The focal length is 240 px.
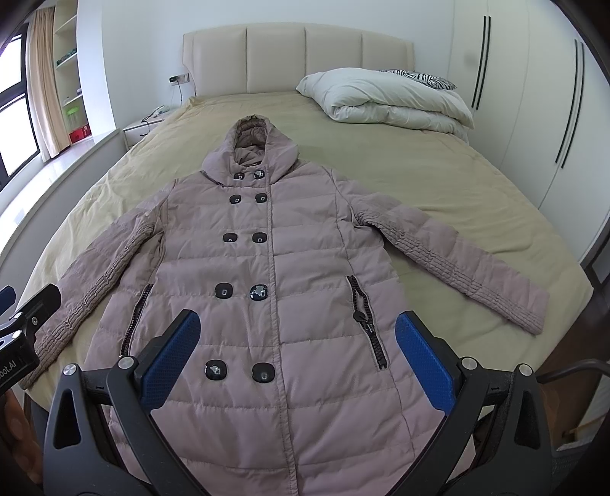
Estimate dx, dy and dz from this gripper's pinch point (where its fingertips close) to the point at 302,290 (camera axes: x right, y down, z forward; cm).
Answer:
(0.6, 2.0, 19.4)

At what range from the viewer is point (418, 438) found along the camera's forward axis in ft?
0.584

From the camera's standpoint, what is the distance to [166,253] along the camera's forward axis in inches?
14.21

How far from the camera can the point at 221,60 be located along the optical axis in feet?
4.401

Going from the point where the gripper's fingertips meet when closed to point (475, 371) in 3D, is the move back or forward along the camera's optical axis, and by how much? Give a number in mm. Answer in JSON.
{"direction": "back", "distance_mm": 70}

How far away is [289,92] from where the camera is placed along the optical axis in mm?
1508

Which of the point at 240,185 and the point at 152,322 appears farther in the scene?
the point at 240,185

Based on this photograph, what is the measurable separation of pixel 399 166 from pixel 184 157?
711mm

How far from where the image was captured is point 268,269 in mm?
348

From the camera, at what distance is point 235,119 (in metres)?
1.024

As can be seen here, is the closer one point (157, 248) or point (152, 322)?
point (152, 322)

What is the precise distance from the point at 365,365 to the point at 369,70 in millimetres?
1425

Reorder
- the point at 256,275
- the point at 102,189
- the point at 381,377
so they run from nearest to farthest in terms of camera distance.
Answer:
the point at 381,377 < the point at 256,275 < the point at 102,189

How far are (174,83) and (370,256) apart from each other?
2.192 meters

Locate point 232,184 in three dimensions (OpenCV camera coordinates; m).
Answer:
(-0.145, -0.144, 0.510)

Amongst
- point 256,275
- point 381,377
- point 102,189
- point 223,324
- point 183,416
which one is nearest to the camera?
point 183,416

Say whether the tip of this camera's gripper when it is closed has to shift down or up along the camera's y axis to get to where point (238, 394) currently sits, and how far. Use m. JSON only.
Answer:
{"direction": "down", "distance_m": 0.119}

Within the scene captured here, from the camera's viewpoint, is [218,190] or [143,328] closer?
[143,328]

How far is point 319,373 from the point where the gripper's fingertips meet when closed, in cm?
15.1

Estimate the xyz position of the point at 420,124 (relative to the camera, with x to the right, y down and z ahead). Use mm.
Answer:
(652, -656, 1018)

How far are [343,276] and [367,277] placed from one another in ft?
0.120

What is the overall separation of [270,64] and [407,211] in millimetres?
1677

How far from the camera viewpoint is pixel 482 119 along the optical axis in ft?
4.699

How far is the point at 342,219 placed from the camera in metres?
0.437

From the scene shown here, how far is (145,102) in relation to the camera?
155.2 cm

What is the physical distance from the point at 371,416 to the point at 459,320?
222 millimetres

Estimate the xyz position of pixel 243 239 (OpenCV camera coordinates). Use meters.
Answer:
(-0.090, -0.017, 0.395)
